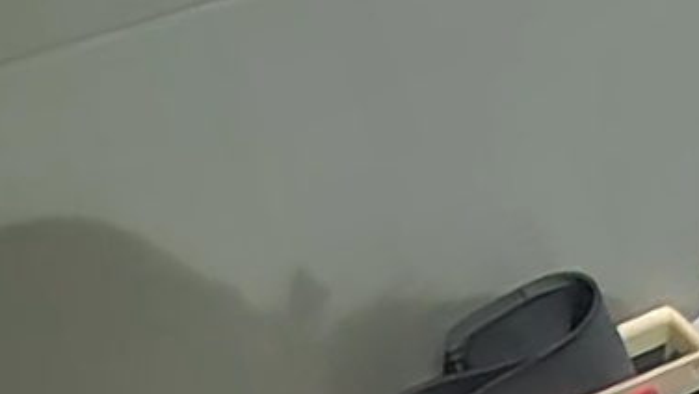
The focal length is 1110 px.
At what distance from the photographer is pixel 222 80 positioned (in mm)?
579

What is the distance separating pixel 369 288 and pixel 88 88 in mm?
216

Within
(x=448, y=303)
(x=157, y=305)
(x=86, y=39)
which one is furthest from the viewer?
(x=448, y=303)

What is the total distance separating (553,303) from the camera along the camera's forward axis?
2.404 feet

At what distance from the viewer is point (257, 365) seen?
697 millimetres

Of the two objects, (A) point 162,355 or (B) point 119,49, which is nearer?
(B) point 119,49

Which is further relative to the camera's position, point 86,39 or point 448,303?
point 448,303

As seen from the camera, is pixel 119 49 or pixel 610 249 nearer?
pixel 119 49

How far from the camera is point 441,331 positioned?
0.734 metres

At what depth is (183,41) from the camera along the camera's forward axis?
21.25 inches

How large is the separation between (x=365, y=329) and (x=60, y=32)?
293 mm

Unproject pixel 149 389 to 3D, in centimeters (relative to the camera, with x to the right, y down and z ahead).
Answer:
(-12.5, 12.0, 68.8)

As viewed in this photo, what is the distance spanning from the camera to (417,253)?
67.3 cm

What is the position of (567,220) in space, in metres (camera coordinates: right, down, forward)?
(0.139, 0.015, 0.708)

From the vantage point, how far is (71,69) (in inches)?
21.40

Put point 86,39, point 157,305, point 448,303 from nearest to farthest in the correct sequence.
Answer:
point 86,39 → point 157,305 → point 448,303

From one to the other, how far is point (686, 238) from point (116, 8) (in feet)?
1.472

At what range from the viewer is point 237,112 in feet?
1.992

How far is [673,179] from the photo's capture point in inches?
28.70

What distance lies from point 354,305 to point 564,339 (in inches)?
5.44

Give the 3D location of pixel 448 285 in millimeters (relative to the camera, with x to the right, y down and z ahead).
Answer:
(63, 56, 704)

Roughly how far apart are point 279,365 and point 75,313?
0.141 meters

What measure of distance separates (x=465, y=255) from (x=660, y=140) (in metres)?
0.142
